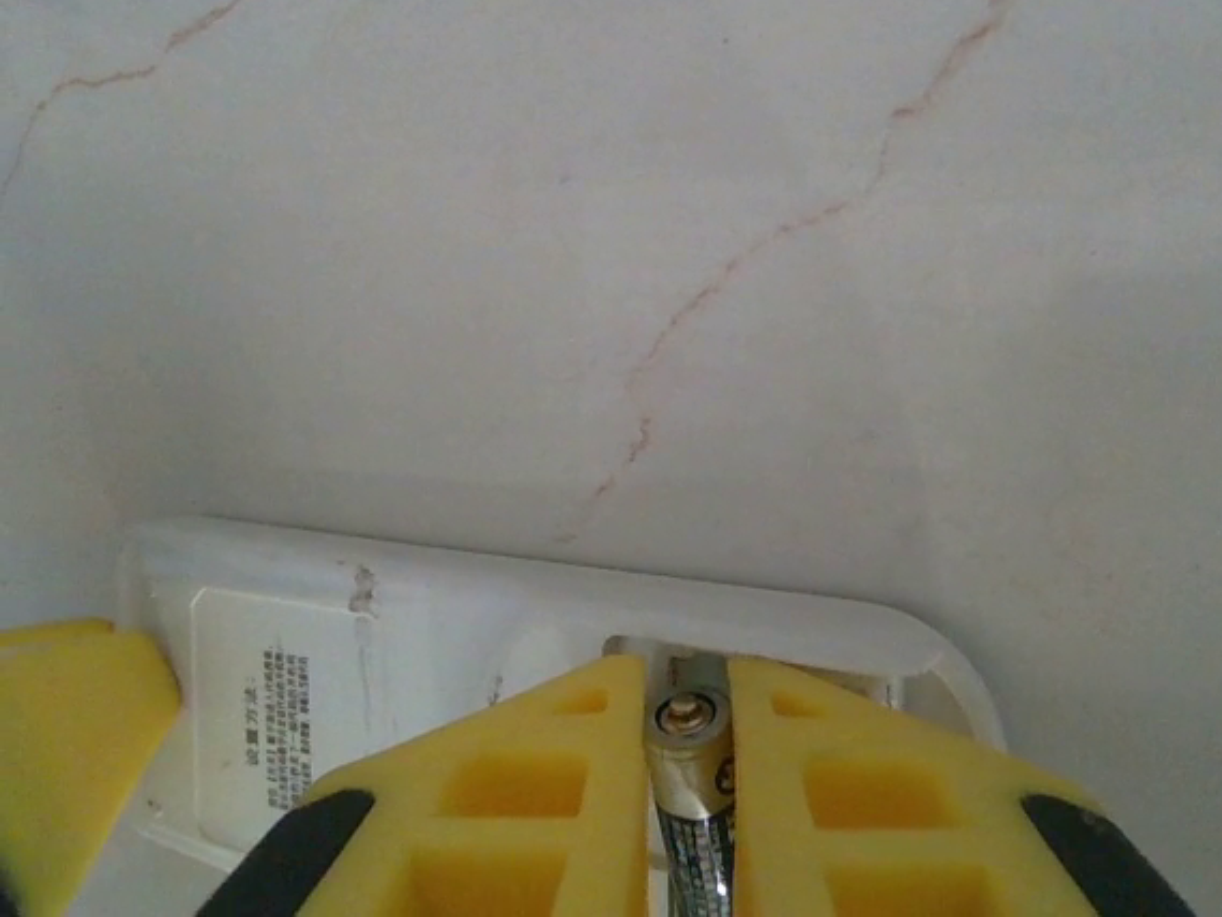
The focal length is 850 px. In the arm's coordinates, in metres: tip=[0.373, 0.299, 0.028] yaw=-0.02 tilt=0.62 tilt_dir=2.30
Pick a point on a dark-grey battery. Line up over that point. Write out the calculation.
Dark-grey battery: at (692, 799)
Spot straight below the gripper: (695, 703)
Gap right in the image ~ 0.003 m
Gap up in the image ~ -0.007 m
Image right, in the arm's axes = (cos(yaw), sin(yaw)) = (cos(-0.02), sin(-0.02)) = (1.000, -0.020)
Image up, in the arm's axes = (-sin(yaw), cos(yaw)) = (0.020, 1.000)
Move = gap right * image right + gap up * image up = 0.003 * (1.000, -0.020) + (-0.007) * (0.020, 1.000) = (0.003, -0.007) m
Goal = tip + move = (0.373, 0.299) + (0.003, -0.007) = (0.376, 0.292) m
Distance to move = sqrt(0.003**2 + (-0.007)**2) = 0.008 m
Lined up before moving (within 0.02 m)? 0.008 < 0.02, so yes
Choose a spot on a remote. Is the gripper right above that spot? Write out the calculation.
Remote: at (430, 628)
Spot straight below the gripper: (695, 703)
Gap right in the image ~ -0.036 m
Gap up in the image ~ 0.004 m
Image right, in the arm's axes = (cos(yaw), sin(yaw)) = (cos(-0.02), sin(-0.02)) = (1.000, -0.020)
Image up, in the arm's axes = (-sin(yaw), cos(yaw)) = (0.020, 1.000)
Move = gap right * image right + gap up * image up = -0.036 * (1.000, -0.020) + 0.004 * (0.020, 1.000) = (-0.036, 0.005) m
Goal = tip + move = (0.373, 0.299) + (-0.036, 0.005) = (0.337, 0.304) m
Distance to move = sqrt((-0.036)**2 + 0.005**2) = 0.036 m
Lined up (within 0.02 m)? 0.036 >= 0.02, so no
